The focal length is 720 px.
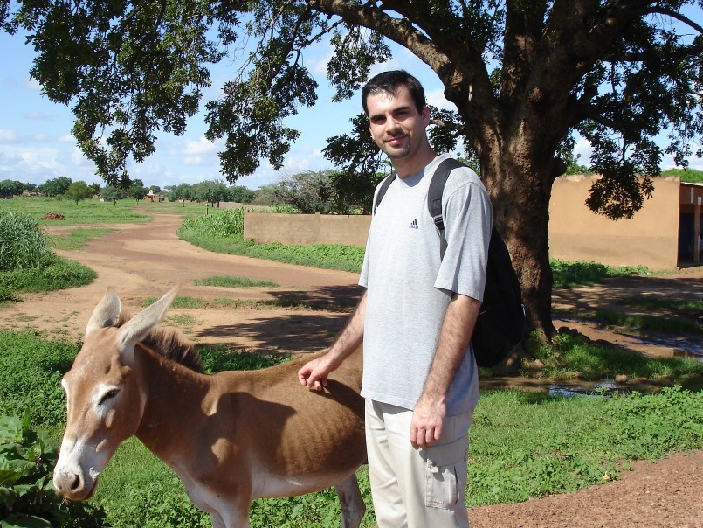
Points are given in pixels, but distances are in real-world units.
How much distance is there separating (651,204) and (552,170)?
56.9 ft

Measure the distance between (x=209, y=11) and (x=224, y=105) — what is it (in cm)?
199

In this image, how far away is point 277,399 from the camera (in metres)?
3.39

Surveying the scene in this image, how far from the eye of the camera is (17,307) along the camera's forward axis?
1492 centimetres

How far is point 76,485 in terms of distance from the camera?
2.56 meters

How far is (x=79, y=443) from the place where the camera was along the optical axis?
2638 mm

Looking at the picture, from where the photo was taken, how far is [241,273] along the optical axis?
2235 centimetres

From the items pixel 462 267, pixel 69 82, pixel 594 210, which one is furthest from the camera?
pixel 594 210

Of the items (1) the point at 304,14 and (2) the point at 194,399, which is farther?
(1) the point at 304,14

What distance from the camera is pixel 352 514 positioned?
152 inches

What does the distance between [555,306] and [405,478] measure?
55.4 feet

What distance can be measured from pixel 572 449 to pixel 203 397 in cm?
440

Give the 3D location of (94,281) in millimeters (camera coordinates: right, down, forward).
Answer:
(-6945, 461, 19199)

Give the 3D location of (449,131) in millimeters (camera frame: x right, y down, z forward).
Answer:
(1870, -2534, 13757)

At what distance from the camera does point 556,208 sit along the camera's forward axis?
30.0 m

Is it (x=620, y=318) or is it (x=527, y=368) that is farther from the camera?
(x=620, y=318)

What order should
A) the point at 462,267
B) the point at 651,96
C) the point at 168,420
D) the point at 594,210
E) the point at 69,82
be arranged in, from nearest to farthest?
the point at 462,267, the point at 168,420, the point at 69,82, the point at 651,96, the point at 594,210

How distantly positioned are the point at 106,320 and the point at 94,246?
2836 cm

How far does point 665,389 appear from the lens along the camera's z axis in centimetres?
825

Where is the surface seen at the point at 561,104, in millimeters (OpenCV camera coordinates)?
(3215, -2437, 11023)

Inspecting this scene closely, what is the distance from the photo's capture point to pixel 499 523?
4639 mm

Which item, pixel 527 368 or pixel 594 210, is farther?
pixel 594 210

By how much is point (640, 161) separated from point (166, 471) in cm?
1147
